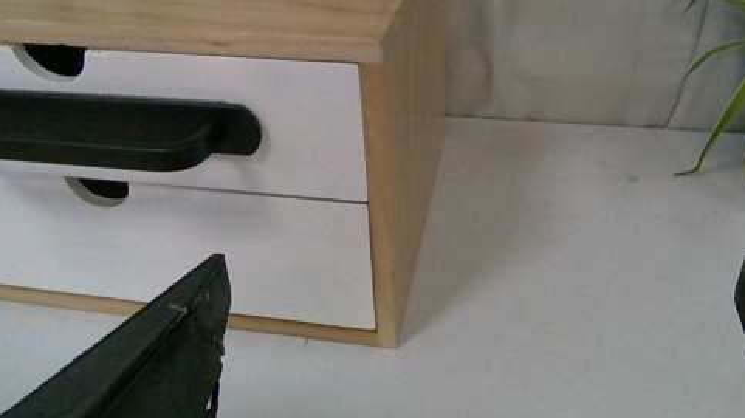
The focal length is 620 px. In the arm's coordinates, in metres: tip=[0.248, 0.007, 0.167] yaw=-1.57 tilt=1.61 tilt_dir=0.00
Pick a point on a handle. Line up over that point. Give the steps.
Handle: at (79, 129)
Spot straight below the gripper: below the picture
Gap right in the picture ≈ -0.180 m
Gap up in the picture ≈ 0.194 m
Picture right, in the arm's axes = (cos(yaw), sin(yaw)) = (cos(-1.57), sin(-1.57)) = (0.001, -1.000)
Picture up, in the arm's axes = (-sin(yaw), cos(yaw)) = (1.000, 0.001)
Move = gap right · picture right + gap up · picture up = -0.180 · (0.001, -1.000) + 0.194 · (1.000, 0.001) = (0.194, 0.180) m
New position = tip + move = (0.248, 0.007) + (0.194, 0.180) = (0.442, 0.187) m
Length of the move = √(0.194² + 0.180²) = 0.265 m
Lined up before moving (within 0.02 m)? 0.265 ≥ 0.02, so no
